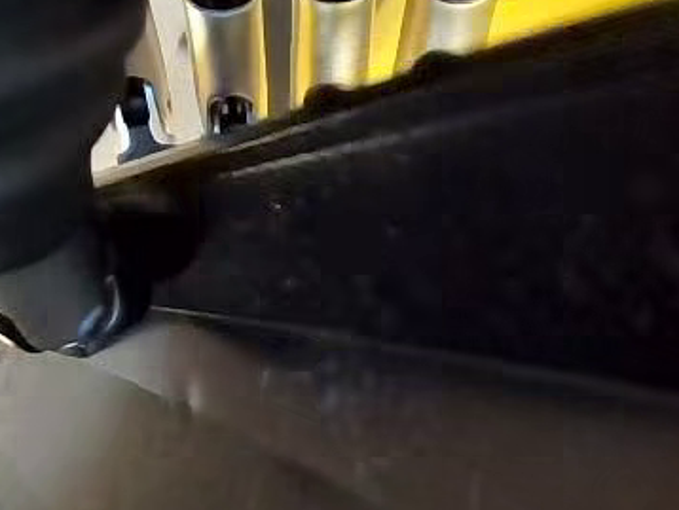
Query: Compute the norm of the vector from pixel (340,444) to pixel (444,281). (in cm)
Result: 2.5 centimeters
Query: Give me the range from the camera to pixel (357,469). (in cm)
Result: 7.7 centimeters
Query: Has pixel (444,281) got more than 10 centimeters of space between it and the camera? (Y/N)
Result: N
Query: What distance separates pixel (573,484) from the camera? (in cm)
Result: 6.4 centimeters
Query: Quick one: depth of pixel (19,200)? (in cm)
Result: 7.1 centimeters
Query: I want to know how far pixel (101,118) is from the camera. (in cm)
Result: 7.0 centimeters
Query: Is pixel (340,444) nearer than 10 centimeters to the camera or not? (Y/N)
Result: Y
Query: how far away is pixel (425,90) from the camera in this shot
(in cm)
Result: 7.0 centimeters
